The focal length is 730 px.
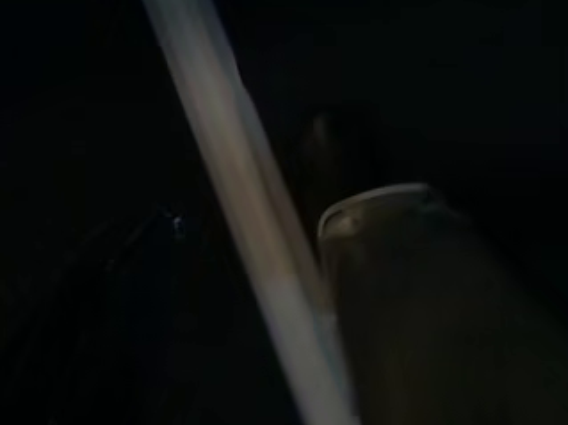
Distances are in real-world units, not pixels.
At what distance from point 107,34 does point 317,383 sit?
0.373 metres

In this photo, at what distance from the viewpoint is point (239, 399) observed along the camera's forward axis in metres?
0.698

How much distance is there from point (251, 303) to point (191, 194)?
0.377 ft

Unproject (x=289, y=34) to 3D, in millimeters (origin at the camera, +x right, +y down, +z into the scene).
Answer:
(5, -159, 631)

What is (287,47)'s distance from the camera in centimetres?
63.4

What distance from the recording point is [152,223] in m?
0.097

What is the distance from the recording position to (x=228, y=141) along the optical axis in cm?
65.1

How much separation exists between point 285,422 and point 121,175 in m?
0.276

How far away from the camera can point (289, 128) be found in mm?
647

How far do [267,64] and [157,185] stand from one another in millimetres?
149

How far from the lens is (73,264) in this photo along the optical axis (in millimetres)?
88

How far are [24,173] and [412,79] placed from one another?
36.1cm

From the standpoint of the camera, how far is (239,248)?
26.47 inches

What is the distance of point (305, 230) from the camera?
66.4cm

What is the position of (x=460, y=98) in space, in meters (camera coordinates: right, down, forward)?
(0.158, -0.102, 0.633)

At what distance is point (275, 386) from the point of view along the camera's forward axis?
695mm

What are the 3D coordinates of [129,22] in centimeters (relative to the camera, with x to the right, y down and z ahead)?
(-13.8, -17.0, 63.7)

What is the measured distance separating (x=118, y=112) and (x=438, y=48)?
11.55 inches
